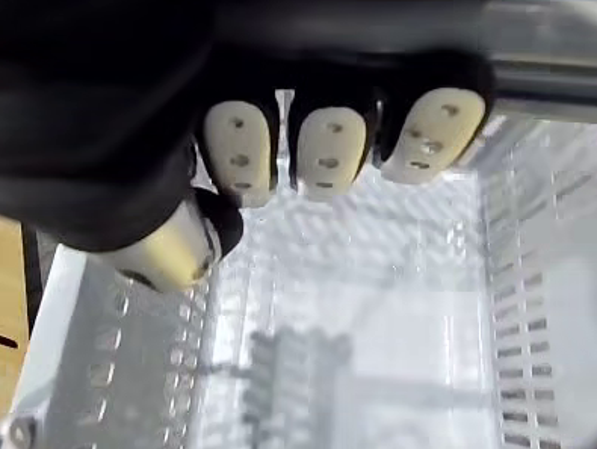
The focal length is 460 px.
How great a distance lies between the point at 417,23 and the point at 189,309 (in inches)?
11.01

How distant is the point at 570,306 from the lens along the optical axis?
0.966 feet

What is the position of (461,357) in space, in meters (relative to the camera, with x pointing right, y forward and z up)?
(0.125, 0.374, -0.103)

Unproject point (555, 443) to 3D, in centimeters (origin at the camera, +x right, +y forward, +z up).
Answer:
(15.1, 29.3, -13.0)

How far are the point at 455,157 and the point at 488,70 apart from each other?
0.062 feet

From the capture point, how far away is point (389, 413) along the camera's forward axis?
1.167ft

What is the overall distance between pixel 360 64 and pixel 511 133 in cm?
31.9

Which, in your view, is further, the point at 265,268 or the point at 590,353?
the point at 265,268

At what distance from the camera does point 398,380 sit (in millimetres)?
365

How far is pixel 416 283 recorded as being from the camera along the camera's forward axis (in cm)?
39.0

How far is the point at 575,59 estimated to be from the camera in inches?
3.18

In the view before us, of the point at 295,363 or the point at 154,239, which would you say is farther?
the point at 295,363

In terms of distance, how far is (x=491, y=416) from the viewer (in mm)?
358

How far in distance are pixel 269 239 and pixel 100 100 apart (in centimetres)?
33.6

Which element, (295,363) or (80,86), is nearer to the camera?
(80,86)

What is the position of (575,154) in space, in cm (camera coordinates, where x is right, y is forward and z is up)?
(16.7, 29.8, 4.3)

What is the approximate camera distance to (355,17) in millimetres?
76

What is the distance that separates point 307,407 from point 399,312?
105 mm

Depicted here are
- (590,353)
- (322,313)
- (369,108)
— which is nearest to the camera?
(369,108)

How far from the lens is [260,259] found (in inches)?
15.03

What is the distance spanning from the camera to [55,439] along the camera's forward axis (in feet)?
0.558

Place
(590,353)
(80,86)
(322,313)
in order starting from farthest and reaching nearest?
(322,313), (590,353), (80,86)

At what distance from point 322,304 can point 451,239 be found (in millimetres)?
124
